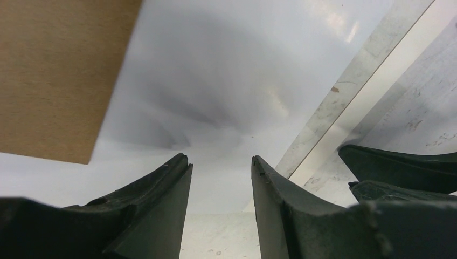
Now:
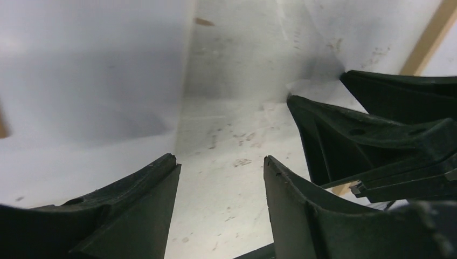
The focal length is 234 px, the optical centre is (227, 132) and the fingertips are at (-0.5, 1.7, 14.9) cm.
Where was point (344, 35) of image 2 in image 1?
[425, 118]
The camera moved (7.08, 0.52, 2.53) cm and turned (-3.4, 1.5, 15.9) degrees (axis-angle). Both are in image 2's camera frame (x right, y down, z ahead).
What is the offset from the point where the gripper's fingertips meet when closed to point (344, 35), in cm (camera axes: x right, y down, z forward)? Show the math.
Match in image 1: (425, 118)
Lens distortion: small
Without the rotation = (425, 118) rotated by (3.4, -1.5, -15.9) degrees = (404, 52)
Shift in x = 404 - 344 = 60 px
Pixels from centre = 404 - 227 = 177 px
Depth = (focal length × move right - pixels from centre × move ahead) / shift = (234 × 7.08 - 177 × 2.53) / 60 = (1656.72 - 447.81) / 60 = 1208.91 / 60 = 20.1 cm
Right of the camera ≈ 10.1 cm
Down from the camera ≈ -8.5 cm
Offset = (right, down, depth) - fingertips = (10.1, -8.5, 20.1) - (-0.5, 1.7, 14.9) = (10.6, -10.2, 5.2) cm
Between the fingers? no
